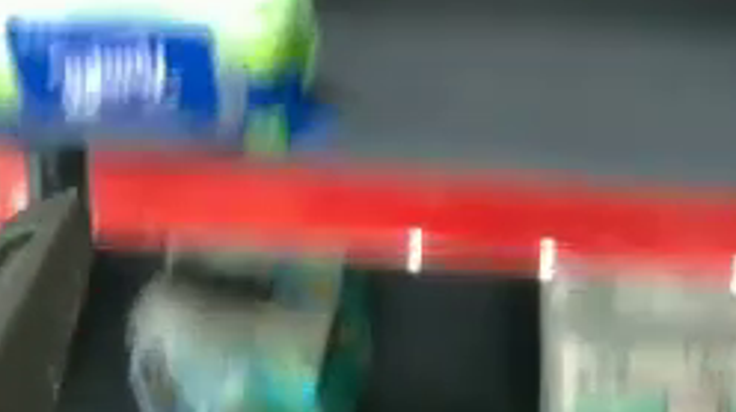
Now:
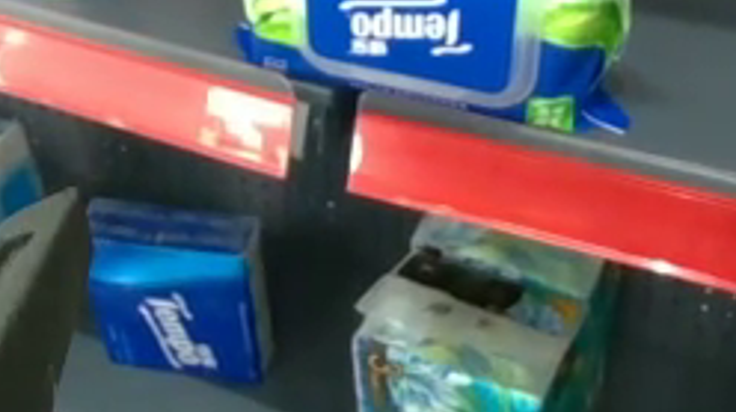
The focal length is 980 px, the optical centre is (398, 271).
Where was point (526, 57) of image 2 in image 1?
[232, 87]
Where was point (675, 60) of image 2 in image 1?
[363, 60]
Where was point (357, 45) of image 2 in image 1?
[71, 96]
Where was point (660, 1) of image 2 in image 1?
out of view
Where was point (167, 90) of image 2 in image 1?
out of view
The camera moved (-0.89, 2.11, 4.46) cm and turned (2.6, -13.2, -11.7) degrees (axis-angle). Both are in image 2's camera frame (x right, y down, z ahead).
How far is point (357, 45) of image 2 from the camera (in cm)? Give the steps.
In image 1: (71, 96)
Lens distortion: small
Corrected for the turn = (71, 96) rotated by (-2.6, 13.2, 11.7) degrees = (343, 111)
Disparity in y = 111 − 45 = 66 px
Pixels from centre = 111 − 271 = -160 px
Depth = (focal length × move down − pixels from centre × move ahead) ÷ disparity = (980 × 2.11 − (-160) × 4.46) ÷ 66 = (2067.8 − (-713.6)) ÷ 66 = 2781.4 ÷ 66 = 42.1 cm
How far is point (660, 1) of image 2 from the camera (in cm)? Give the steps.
In image 1: out of view, so can't triangulate
Depth by eye ≈ 52.3 cm
